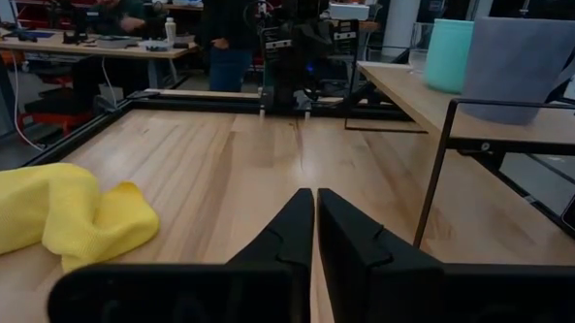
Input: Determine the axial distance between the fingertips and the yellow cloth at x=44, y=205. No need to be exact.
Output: About 7 in
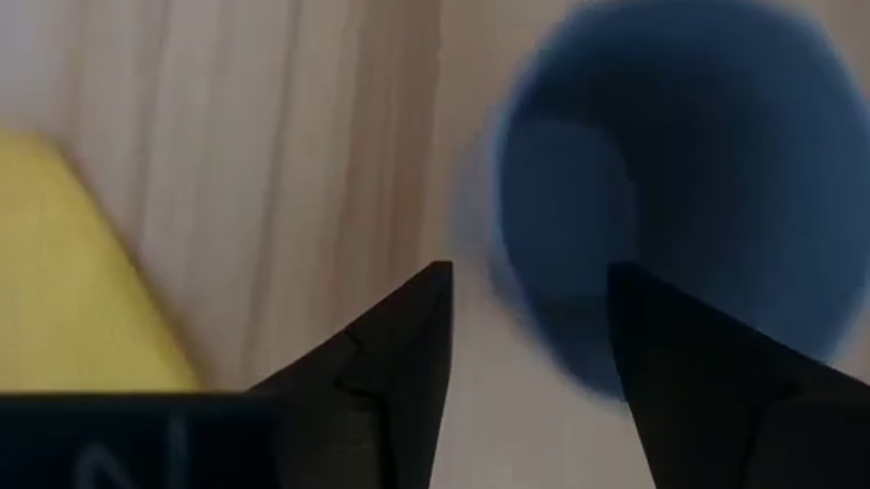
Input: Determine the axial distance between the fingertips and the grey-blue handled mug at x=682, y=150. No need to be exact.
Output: About 3 in
